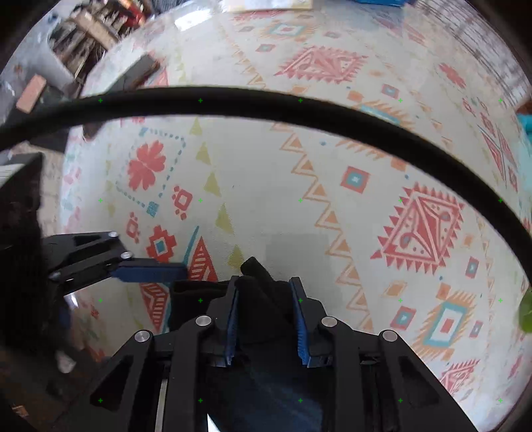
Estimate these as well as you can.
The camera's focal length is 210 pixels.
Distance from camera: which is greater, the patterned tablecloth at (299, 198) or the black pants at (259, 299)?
The patterned tablecloth.

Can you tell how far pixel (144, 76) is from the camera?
~19.5 centimetres.

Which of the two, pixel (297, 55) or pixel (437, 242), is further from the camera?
Pixel (297, 55).

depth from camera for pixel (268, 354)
~10.1 centimetres.

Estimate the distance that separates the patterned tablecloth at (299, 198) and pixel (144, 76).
~28.2 centimetres.

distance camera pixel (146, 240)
~16.5 centimetres.

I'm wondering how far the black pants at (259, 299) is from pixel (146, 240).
~12.1 centimetres.

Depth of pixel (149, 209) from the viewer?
~16.8 centimetres.

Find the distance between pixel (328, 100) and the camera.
~14.9 centimetres.

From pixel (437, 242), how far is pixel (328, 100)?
~15.5 centimetres.

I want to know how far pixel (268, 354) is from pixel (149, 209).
~15.6 centimetres.

